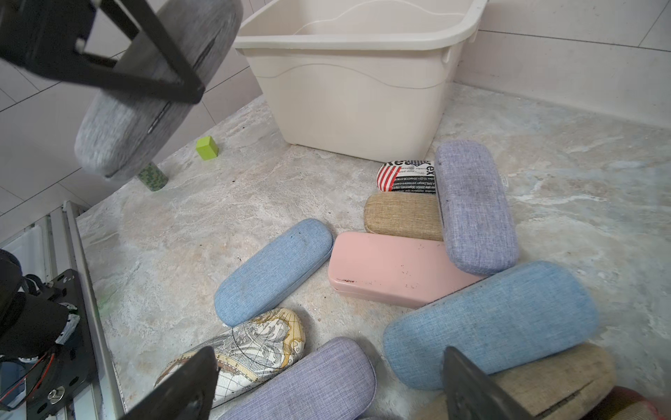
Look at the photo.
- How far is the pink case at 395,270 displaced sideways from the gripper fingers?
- right by 7.5 centimetres
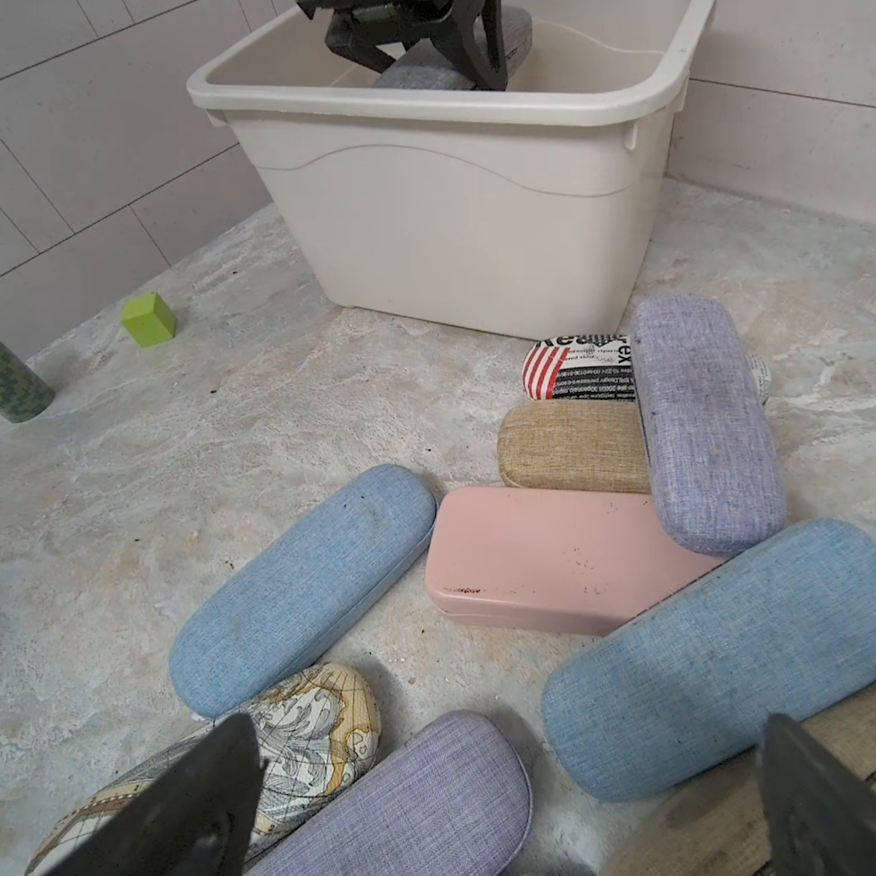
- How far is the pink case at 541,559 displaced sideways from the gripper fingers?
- right by 2.0 centimetres
